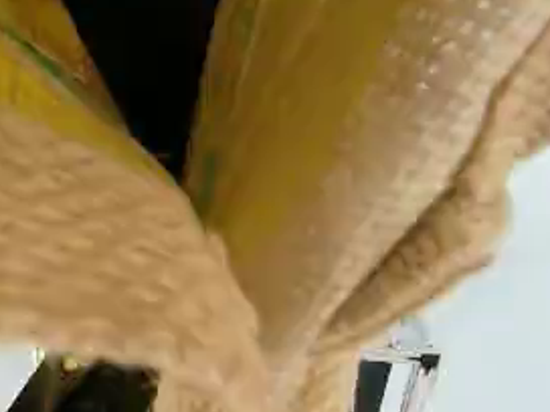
In three-dimensional space, how far apart are the spot at (470, 356) and the spot at (397, 398)?
Roughly 0.75 metres.
In three-dimensional space, how far apart are the spot at (486, 358) and the spot at (47, 374)?
Roughly 1.47 metres.
In three-dimensional space, how far apart are the spot at (544, 299) and the spot at (506, 299)?
Roughly 0.09 metres.
Please identify which of the spot at (506, 299) and the spot at (397, 398) is nearest the camera.
Pretty sure it's the spot at (397, 398).
What depth does the camera see the spot at (544, 299) at?
Maybe 1.38 metres.
What distance is the spot at (486, 358) from the camera at?
Around 1.42 metres.
Is the distance from the camera to the spot at (47, 374) smaller than the distance from the camera to the spot at (470, 356)? Answer yes or no.
Yes
